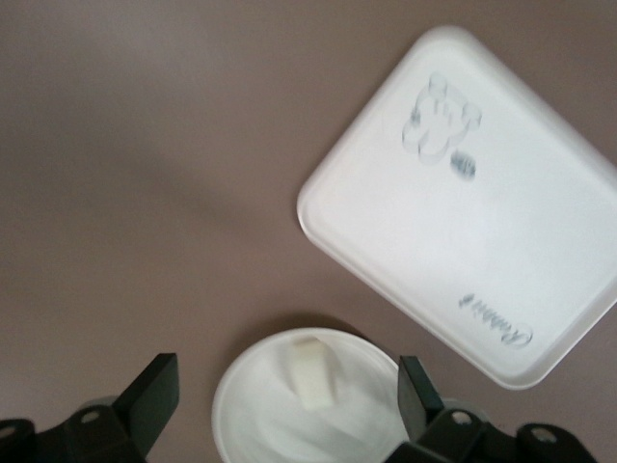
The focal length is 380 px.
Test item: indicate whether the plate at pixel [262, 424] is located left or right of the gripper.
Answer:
Left, as far as I can tell.
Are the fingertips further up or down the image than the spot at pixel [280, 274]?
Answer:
In the image, the fingertips appear further down.
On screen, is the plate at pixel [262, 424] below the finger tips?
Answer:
Yep.
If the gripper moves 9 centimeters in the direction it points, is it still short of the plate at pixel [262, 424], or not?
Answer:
yep
